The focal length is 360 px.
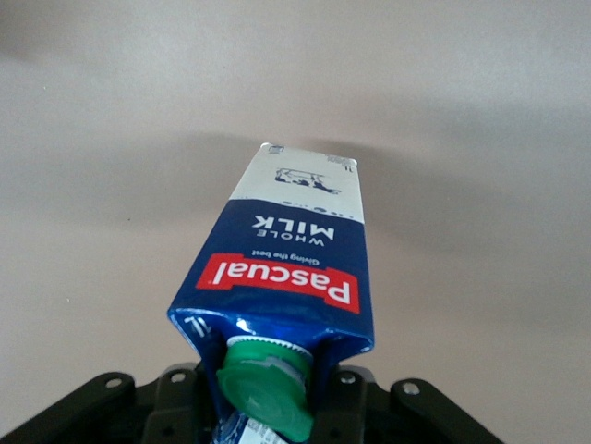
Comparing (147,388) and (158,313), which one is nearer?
(147,388)

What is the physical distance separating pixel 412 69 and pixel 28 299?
1.816 feet

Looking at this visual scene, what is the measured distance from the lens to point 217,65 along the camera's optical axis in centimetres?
36.2

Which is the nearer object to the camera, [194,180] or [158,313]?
[194,180]

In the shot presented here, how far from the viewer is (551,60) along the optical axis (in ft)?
1.16

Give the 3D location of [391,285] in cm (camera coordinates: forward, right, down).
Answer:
(45.4, 11.9, 7.5)

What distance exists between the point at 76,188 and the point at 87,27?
17.3 cm

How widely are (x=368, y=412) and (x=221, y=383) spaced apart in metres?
0.05

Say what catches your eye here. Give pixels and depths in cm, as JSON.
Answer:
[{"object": "green screw cap", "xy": [266, 385], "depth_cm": 10.8}]

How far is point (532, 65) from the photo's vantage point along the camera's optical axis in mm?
356

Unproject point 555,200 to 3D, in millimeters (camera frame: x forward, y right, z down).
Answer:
(408, 295, -30)

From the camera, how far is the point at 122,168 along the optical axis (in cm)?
40.5

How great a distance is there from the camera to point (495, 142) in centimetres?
38.5

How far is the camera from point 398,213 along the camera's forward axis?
418 millimetres

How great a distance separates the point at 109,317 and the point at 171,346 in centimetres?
9.2

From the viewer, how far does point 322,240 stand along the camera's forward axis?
147mm

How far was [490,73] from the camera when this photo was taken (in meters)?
0.36

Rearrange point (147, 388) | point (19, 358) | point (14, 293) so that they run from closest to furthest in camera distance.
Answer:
point (147, 388)
point (14, 293)
point (19, 358)
